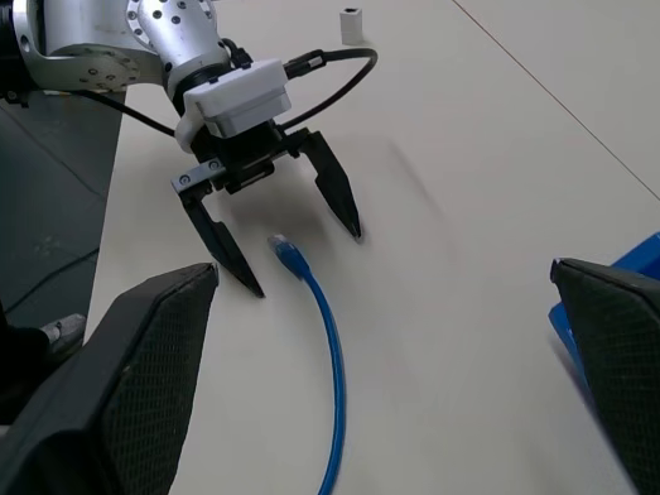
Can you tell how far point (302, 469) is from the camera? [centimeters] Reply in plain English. Point (302, 469) is at a depth of 24.1 centimeters.
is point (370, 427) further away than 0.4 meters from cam Nope.
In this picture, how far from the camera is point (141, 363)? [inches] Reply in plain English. Point (141, 363) lies at roughly 2.6 inches from the camera.
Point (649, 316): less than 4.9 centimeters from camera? Nope.
